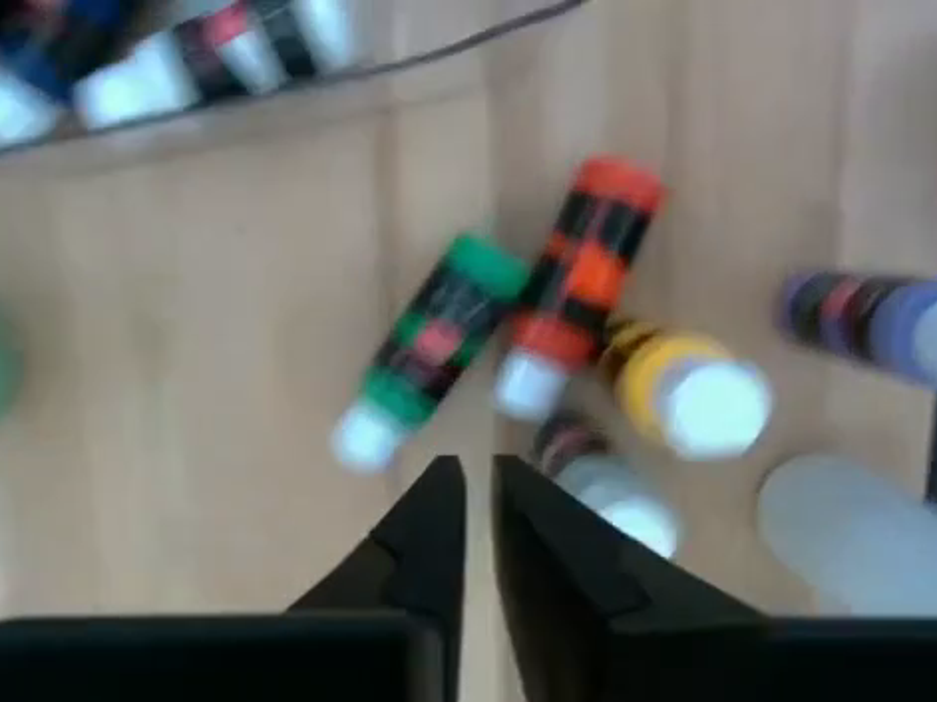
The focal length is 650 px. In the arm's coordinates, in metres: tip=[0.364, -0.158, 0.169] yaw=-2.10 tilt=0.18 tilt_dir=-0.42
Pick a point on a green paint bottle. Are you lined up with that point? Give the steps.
Green paint bottle: pixel (456, 311)
Spot straight below the gripper: (447, 356)
Gap right in the image ≈ 0.003 m
Gap up in the image ≈ 0.017 m
Image right, in the arm's axes = (cos(yaw), sin(yaw)) = (cos(-2.10), sin(-2.10)) = (-0.505, -0.863)
Image up, in the arm's axes = (-sin(yaw), cos(yaw)) = (0.863, -0.505)
Move = gap right · image right + gap up · image up = 0.003 · (-0.505, -0.863) + 0.017 · (0.863, -0.505) = (0.013, -0.011) m
New position = tip + move = (0.364, -0.158) + (0.013, -0.011) = (0.377, -0.169) m
Length of the move = √(0.013² + (-0.011)²) = 0.017 m
Lined up (within 0.02 m)? 0.017 < 0.02, so yes
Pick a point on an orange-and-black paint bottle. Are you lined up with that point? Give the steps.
Orange-and-black paint bottle: pixel (571, 295)
Spot straight below the gripper: (447, 356)
Gap right in the image ≈ 0.045 m
Gap up in the image ≈ 0.023 m
Image right, in the arm's axes = (cos(yaw), sin(yaw)) = (cos(-2.10), sin(-2.10)) = (-0.505, -0.863)
Image up, in the arm's axes = (-sin(yaw), cos(yaw)) = (0.863, -0.505)
Move = gap right · image right + gap up · image up = 0.045 · (-0.505, -0.863) + 0.023 · (0.863, -0.505) = (-0.003, -0.050) m
New position = tip + move = (0.364, -0.158) + (-0.003, -0.050) = (0.361, -0.208) m
Length of the move = √((-0.003)² + (-0.050)²) = 0.050 m
Lined up (within 0.02 m)? 0.050 ≥ 0.02, so no
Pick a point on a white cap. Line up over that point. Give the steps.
White cap: pixel (532, 376)
Spot straight below the gripper: (447, 356)
Gap right in the image ≈ 0.031 m
Gap up in the image ≈ -0.008 m
Image right, in the arm's axes = (cos(yaw), sin(yaw)) = (cos(-2.10), sin(-2.10)) = (-0.505, -0.863)
Image up, in the arm's axes = (-sin(yaw), cos(yaw)) = (0.863, -0.505)
Move = gap right · image right + gap up · image up = 0.031 · (-0.505, -0.863) + (-0.008) · (0.863, -0.505) = (-0.023, -0.023) m
New position = tip + move = (0.364, -0.158) + (-0.023, -0.023) = (0.341, -0.181) m
Length of the move = √((-0.023)² + (-0.023)²) = 0.033 m
Lined up already (within 0.02 m)? 0.033 ≥ 0.02, so no
